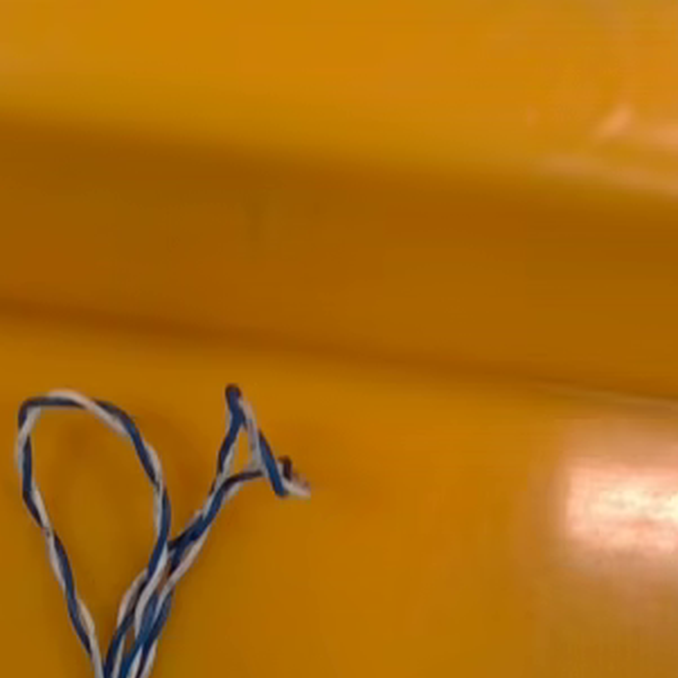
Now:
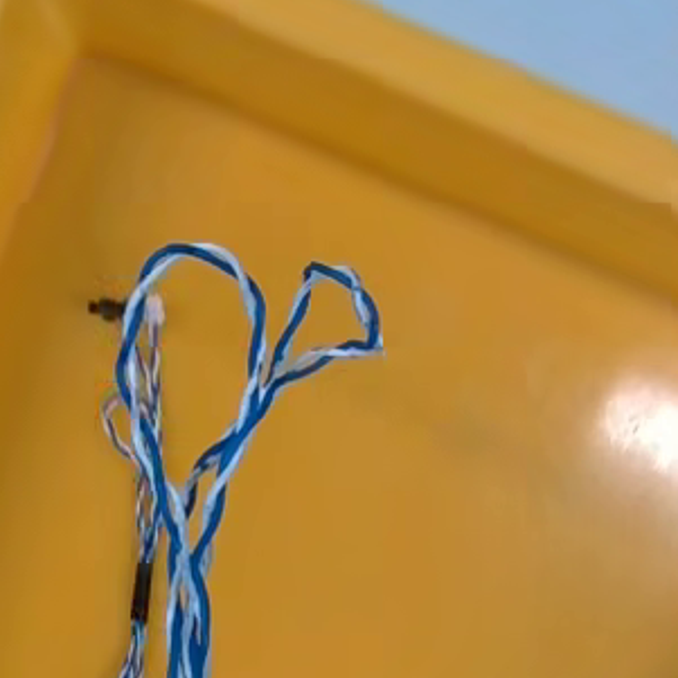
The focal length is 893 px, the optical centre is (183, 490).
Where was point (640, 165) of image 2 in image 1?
[479, 82]
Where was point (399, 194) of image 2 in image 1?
[21, 343]
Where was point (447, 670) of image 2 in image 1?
out of view
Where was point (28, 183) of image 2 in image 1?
out of view
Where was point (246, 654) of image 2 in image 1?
out of view
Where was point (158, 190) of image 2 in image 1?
out of view
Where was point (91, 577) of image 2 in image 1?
out of view
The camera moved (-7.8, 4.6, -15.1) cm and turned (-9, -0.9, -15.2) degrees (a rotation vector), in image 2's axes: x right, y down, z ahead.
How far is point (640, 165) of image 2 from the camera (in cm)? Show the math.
Match in image 1: (479, 82)
Lens distortion: small
Without the rotation = (479, 82) rotated by (9, 0.9, 15.2) degrees = (645, 3)
Disparity in y = 3 - 165 = -162 px
Pixels from centre = 3 - 490 = -487 px
Depth = (focal length * move down - pixels from centre * move ahead) / disparity = (893 * 4.6 - (-487) * (-15.1)) / (-162) = (4107.8 - 7353.7) / (-162) = -3245.9 / (-162) = 20.0 cm
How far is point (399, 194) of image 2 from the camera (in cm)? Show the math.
Match in image 1: (21, 343)
Lens distortion: small
Without the rotation = (21, 343) rotated by (9, 0.9, 15.2) degrees = (94, 158)
Disparity in x = 94 - 399 = -305 px
Pixels from centre = 94 - 183 = -89 px
Depth = (focal length * move right - pixels from centre * move ahead) / disparity = (893 * (-7.8) - (-89) * (-15.1)) / (-305) = (-6965.4 - 1343.9) / (-305) = -8309.3 / (-305) = 27.2 cm
